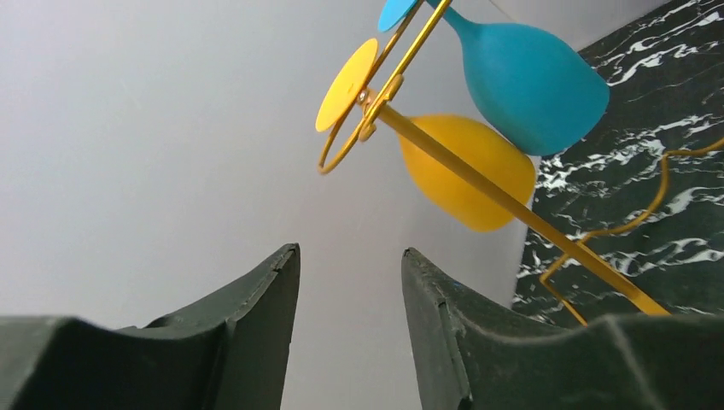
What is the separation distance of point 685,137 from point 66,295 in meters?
0.59

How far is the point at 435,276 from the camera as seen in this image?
0.11 m

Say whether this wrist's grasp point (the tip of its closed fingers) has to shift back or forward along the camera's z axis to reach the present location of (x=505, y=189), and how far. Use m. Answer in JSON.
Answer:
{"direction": "forward", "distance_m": 0.134}

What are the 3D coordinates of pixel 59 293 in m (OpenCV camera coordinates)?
(-0.222, 0.064, 0.273)

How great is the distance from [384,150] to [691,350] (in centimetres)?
40.8

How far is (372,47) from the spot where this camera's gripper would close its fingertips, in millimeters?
165

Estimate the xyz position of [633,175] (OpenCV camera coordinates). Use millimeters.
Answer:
(315, -37, 413)

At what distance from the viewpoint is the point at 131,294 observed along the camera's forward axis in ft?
0.96

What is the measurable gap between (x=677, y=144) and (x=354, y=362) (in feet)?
1.34

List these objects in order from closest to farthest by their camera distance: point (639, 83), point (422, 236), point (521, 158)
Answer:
point (521, 158), point (422, 236), point (639, 83)

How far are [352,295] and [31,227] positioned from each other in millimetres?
273

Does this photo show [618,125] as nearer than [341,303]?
No

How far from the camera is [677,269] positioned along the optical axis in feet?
1.09

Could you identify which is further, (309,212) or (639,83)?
(639,83)

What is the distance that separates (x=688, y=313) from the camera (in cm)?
31.1

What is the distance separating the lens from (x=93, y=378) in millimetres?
37

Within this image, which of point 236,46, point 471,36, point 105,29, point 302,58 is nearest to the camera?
point 471,36

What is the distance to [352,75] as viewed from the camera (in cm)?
26.0

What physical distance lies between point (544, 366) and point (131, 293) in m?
0.33

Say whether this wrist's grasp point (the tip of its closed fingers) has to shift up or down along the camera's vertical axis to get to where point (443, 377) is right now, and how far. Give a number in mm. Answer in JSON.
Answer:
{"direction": "down", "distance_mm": 20}

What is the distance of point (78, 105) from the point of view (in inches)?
11.84

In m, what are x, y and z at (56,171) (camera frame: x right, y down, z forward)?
(-0.235, -0.029, 0.286)

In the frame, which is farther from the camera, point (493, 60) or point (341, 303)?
point (341, 303)

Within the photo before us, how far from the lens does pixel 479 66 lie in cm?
27.1

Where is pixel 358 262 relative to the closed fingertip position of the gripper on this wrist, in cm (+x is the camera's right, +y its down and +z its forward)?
(0.5, 3.9, 24.1)

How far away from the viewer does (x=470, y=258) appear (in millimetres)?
464

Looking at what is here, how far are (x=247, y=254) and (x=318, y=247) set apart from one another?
71mm
